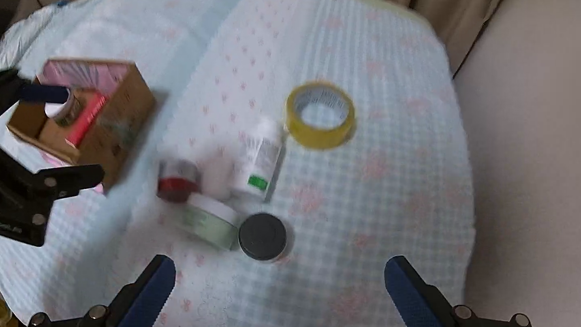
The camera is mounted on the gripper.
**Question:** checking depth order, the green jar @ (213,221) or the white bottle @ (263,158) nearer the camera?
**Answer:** The green jar.

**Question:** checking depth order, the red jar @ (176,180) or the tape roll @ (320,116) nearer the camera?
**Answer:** The red jar.

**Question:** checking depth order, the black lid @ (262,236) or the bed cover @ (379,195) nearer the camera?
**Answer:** The black lid.

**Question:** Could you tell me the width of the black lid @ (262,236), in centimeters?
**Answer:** 5.7cm.

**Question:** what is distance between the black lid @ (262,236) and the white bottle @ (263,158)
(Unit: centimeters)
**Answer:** 9.9cm.

